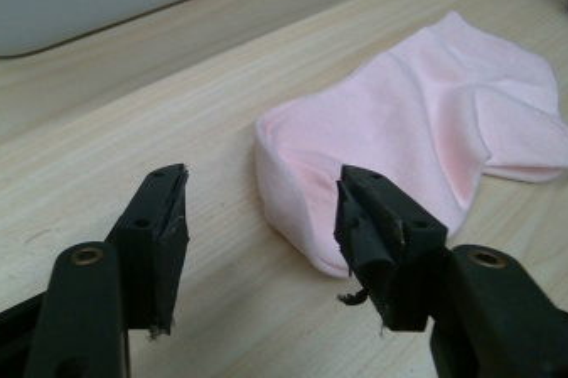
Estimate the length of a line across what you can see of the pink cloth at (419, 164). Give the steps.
Physical size ≈ 8.7 cm
Endpoints: (366, 64), (455, 230)
Size in the image = sqrt((455 - 366)^2 + (230 - 64)^2) = 188 px
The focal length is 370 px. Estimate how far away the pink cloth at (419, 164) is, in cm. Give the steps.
Depth = focal length * physical size / size in the image = 370 * 8.7 / 188 = 17.1 cm
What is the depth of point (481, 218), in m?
0.157
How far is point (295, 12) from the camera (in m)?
0.207
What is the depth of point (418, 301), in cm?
7.0
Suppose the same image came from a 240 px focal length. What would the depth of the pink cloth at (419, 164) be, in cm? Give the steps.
Depth = focal length * physical size / size in the image = 240 * 8.7 / 188 = 11.1 cm
